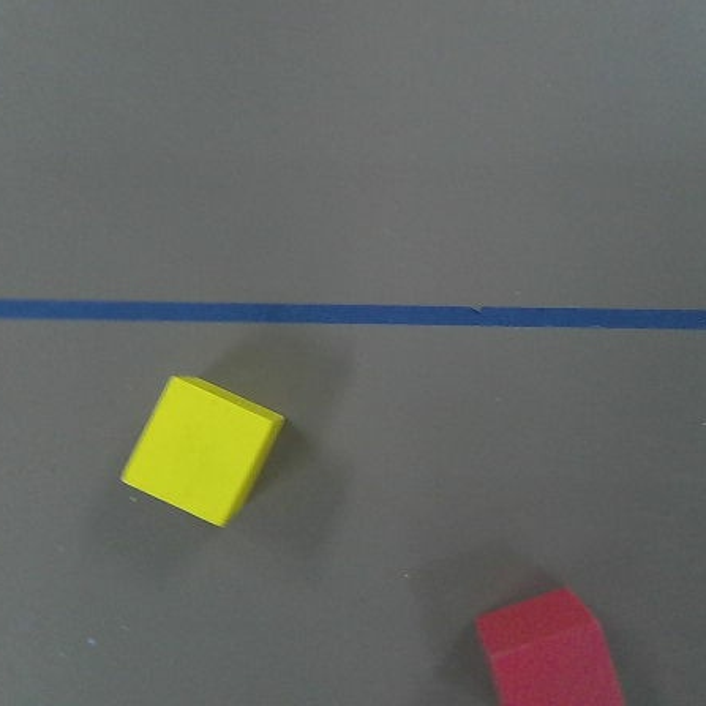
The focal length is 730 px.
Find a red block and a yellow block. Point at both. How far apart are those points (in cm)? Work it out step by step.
Red block: at (548, 660), depth ≈ 32.2 cm
Yellow block: at (201, 450), depth ≈ 31.7 cm
Offset in the image plane ≈ 17.8 cm
Depth offset = 32.2 - 31.7 = 0.5 cm
Total distance = √(offset in the image plane² + depth offset²) = √(17.8² + 0.5²) = 17.8 cm
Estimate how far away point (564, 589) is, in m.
0.365
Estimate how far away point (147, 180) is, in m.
0.374
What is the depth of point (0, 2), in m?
0.378
